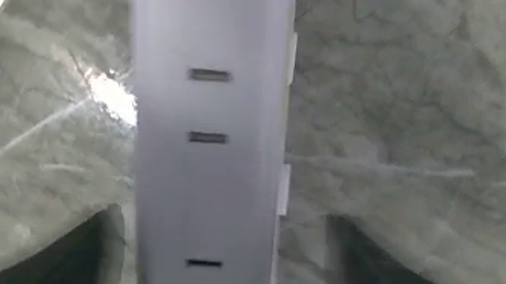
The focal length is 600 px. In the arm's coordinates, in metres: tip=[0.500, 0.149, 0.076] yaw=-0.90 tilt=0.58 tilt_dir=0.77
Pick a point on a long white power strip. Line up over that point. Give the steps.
Long white power strip: at (211, 167)
Spot straight below the gripper: (223, 226)
Error right in the image ≈ 0.000 m
Error up in the image ≈ 0.022 m
Image right, in the arm's axes = (cos(yaw), sin(yaw)) = (cos(-0.90), sin(-0.90)) = (0.622, -0.783)
Image up, in the arm's axes = (-sin(yaw), cos(yaw)) = (0.783, 0.622)
Move = error right × image right + error up × image up = 0.000 × (0.622, -0.783) + 0.022 × (0.783, 0.622) = (0.017, 0.014) m
New position = tip + move = (0.500, 0.149) + (0.017, 0.014) = (0.517, 0.163) m
Distance to move = √(0.017² + 0.014²) = 0.022 m
Already lined up (within 0.02 m)? 0.022 ≥ 0.02, so no
